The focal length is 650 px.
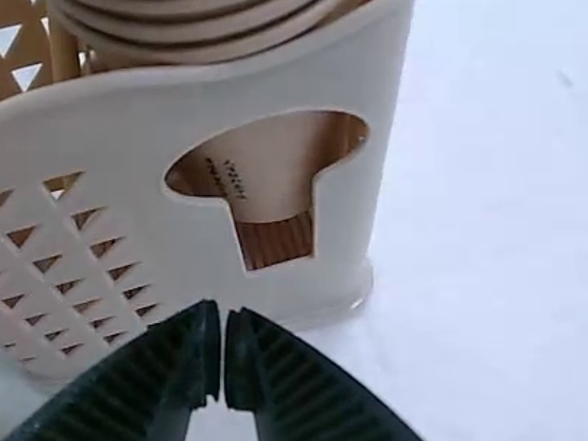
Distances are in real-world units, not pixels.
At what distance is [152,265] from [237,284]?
3.8cm

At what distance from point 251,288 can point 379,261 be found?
75 mm

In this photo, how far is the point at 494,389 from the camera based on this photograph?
0.814 ft

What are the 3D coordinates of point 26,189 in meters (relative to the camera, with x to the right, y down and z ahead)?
(-0.059, -0.007, 0.142)

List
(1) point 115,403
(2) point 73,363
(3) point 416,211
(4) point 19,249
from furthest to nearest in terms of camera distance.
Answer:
(3) point 416,211 → (2) point 73,363 → (4) point 19,249 → (1) point 115,403

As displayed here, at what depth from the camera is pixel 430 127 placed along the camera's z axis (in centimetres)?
31.6

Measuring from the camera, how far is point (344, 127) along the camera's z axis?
0.551ft

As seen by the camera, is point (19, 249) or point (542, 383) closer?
point (19, 249)

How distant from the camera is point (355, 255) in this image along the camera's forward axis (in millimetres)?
227

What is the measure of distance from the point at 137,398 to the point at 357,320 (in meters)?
0.169

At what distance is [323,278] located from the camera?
0.233m

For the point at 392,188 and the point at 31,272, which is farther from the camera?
the point at 392,188

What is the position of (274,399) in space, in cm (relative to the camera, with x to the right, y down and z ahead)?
(-0.3, 2.9, 10.5)

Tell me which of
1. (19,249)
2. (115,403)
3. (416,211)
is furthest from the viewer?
(416,211)

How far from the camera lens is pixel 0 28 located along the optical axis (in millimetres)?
189

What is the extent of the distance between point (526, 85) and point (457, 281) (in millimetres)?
115

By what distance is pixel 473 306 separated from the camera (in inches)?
10.48

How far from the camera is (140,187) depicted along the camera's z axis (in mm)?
154

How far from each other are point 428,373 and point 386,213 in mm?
74

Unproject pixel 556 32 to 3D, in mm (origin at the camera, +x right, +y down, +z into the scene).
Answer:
(133, -95, 345)

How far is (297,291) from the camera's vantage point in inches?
9.33

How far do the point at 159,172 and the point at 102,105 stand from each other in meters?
0.028
